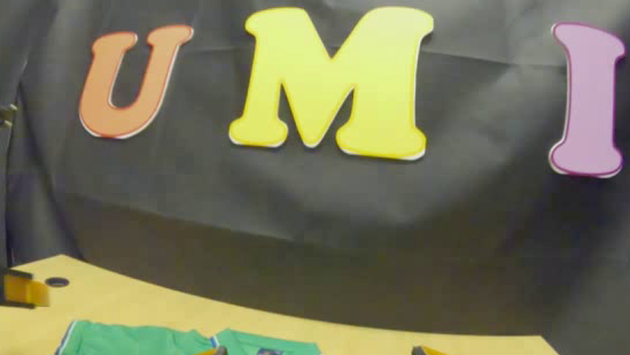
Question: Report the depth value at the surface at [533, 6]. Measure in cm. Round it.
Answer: 53 centimetres

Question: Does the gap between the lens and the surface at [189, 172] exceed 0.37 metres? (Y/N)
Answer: Y

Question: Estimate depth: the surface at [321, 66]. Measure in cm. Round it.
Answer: 62 centimetres

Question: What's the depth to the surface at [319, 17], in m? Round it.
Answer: 0.63 metres

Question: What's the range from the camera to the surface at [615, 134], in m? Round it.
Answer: 0.47 metres

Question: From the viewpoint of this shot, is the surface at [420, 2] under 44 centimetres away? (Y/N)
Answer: N

